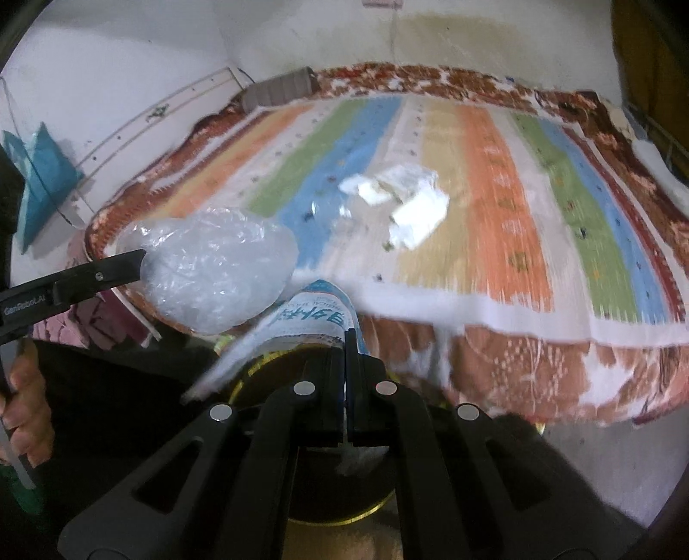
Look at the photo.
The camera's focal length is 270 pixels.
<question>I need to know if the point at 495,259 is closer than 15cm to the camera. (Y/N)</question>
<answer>N</answer>
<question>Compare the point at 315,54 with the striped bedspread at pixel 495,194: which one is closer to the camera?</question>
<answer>the striped bedspread at pixel 495,194</answer>
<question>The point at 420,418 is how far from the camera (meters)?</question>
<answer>around 0.065m</answer>
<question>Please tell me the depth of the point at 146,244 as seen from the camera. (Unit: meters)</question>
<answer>around 0.131m</answer>
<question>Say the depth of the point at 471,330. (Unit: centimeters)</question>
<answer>around 26.6cm</answer>
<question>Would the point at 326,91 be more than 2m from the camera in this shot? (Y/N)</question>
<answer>N</answer>
